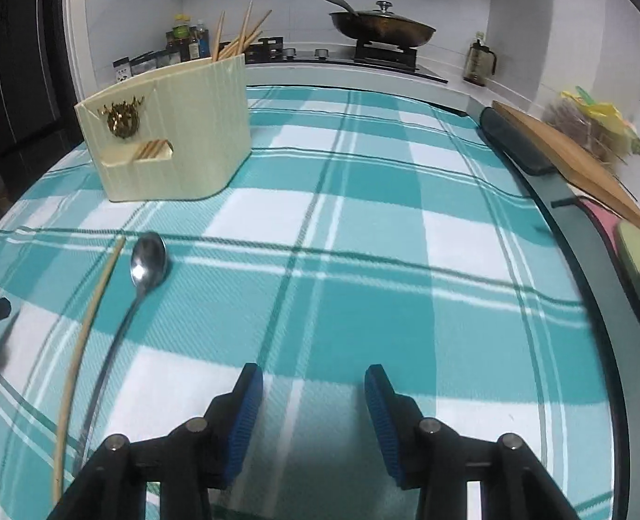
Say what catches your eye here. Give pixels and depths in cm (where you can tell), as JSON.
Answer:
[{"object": "lidded wok", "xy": [381, 26]}, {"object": "wooden cutting board", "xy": [573, 159]}, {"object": "holder", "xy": [177, 125], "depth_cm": 19.6}, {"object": "spoon", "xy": [147, 260], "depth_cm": 17.3}]

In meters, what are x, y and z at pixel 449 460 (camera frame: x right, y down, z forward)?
(0.035, 0.052, 0.056)

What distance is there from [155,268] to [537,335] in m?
0.28

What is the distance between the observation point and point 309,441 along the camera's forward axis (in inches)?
4.62

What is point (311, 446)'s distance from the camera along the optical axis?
0.378ft

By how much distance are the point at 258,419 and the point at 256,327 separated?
5.5 centimetres

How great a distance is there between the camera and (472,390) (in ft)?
0.44

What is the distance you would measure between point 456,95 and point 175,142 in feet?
1.99

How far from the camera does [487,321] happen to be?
0.552 ft

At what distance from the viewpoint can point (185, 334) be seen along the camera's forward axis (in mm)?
154

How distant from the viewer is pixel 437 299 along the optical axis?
0.592 feet

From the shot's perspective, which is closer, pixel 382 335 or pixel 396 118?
pixel 382 335

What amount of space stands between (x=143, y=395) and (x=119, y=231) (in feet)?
0.55

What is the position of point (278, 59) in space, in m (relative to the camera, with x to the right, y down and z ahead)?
(-0.108, -0.559, 0.645)

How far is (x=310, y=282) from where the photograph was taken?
7.35 inches

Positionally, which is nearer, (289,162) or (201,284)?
(201,284)

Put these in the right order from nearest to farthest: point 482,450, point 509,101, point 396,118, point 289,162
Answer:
point 482,450, point 289,162, point 396,118, point 509,101

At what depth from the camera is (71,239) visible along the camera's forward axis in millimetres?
217
